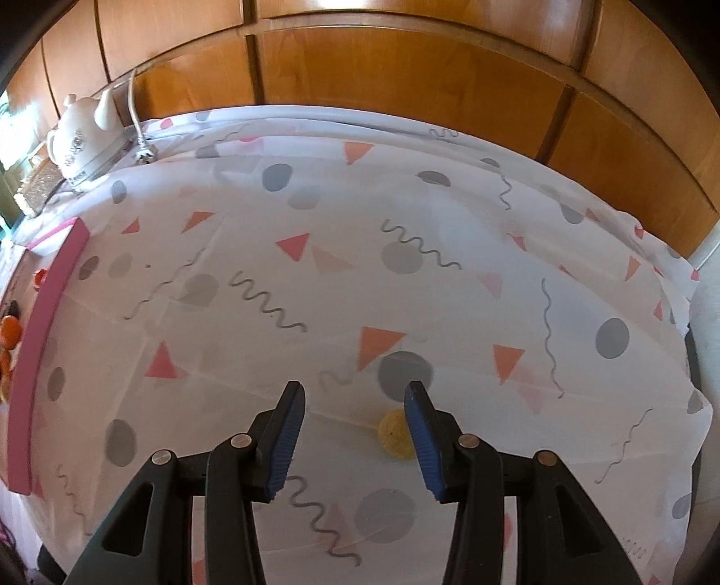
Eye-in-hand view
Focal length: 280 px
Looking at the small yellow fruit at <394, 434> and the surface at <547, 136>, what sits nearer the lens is the small yellow fruit at <394, 434>.
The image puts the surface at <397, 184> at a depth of 21.3 cm.
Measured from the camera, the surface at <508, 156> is 25.6 cm away.
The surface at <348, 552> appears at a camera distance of 10.2 cm.
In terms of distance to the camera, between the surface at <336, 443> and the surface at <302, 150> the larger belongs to the surface at <302, 150>.
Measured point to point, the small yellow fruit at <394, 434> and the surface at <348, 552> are 7.0 cm apart.
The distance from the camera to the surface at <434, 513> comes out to 11.3 cm.
